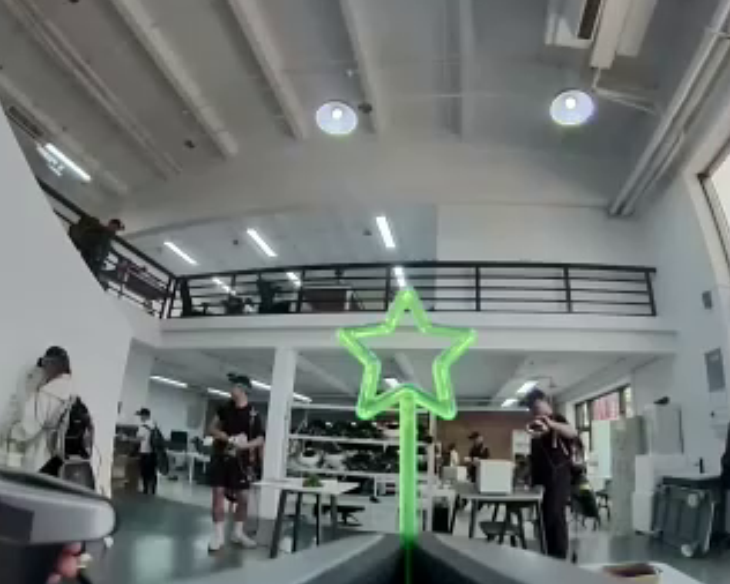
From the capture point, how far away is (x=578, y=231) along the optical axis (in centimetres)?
522.0

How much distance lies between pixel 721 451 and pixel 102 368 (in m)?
6.910

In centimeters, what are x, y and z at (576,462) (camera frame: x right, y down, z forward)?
(183.8, 144.1, 245.1)

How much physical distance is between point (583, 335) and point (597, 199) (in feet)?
8.764

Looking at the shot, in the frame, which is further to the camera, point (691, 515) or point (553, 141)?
point (553, 141)

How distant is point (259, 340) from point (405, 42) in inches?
199.96

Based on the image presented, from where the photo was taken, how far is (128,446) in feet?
20.570

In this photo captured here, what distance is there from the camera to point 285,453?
4531mm

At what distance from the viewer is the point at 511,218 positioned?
5.615 m

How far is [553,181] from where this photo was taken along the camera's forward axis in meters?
5.557

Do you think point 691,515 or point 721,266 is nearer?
point 691,515

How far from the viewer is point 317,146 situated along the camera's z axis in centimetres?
693.8

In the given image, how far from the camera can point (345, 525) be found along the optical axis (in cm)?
455.4

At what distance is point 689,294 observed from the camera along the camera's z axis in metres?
3.552

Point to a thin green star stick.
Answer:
(407, 536)

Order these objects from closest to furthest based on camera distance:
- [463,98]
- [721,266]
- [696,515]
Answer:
[696,515] < [721,266] < [463,98]

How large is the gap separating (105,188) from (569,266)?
35.330 ft

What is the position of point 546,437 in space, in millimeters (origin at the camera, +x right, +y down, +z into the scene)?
(1598, 1249, 2632)
